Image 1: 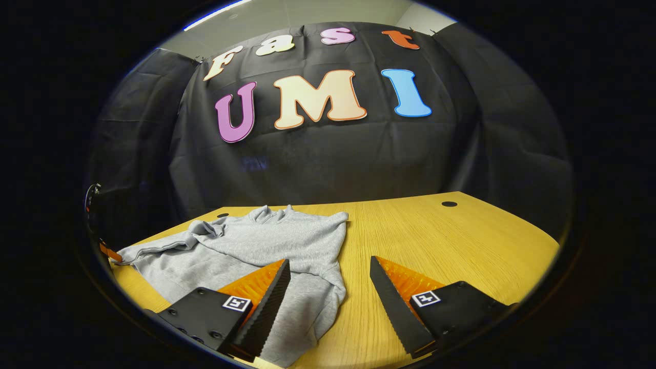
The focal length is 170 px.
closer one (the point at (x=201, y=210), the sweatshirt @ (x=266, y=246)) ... The sweatshirt @ (x=266, y=246).
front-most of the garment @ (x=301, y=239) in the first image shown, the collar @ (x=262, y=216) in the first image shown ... The garment.
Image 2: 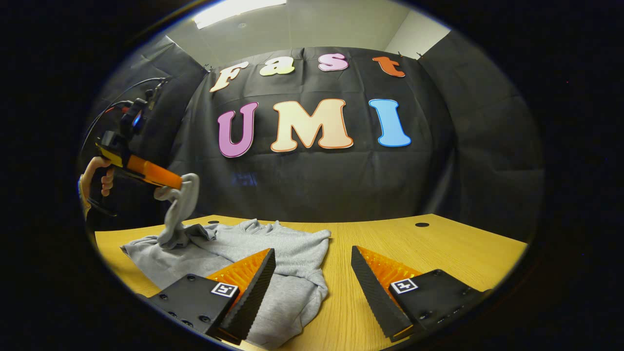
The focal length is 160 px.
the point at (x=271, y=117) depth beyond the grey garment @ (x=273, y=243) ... 33.3 cm.
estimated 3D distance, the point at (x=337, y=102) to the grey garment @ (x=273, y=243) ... 72.6 cm.
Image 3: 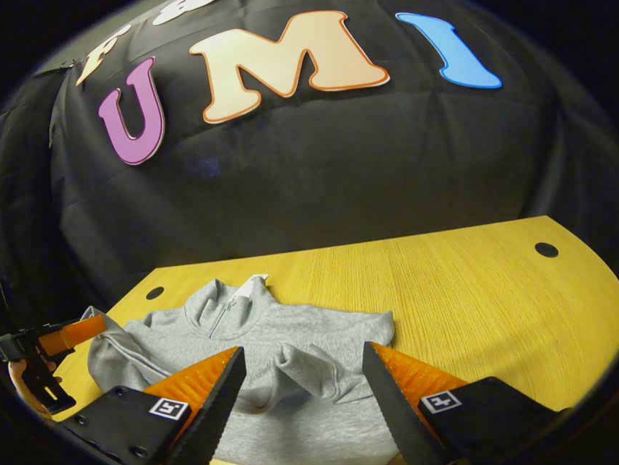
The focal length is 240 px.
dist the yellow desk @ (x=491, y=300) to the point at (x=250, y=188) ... 50.2 cm.
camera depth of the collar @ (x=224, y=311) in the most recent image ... 34.2 cm.
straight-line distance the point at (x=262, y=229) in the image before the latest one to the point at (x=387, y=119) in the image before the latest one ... 77.0 cm.
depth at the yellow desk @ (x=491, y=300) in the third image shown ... 24.6 cm.
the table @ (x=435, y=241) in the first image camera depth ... 27.6 cm.
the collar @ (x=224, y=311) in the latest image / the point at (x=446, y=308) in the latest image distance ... 34.3 cm.
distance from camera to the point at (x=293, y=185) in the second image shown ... 69.3 cm.
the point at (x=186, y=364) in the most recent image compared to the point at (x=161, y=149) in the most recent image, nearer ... The point at (x=186, y=364) in the most recent image.
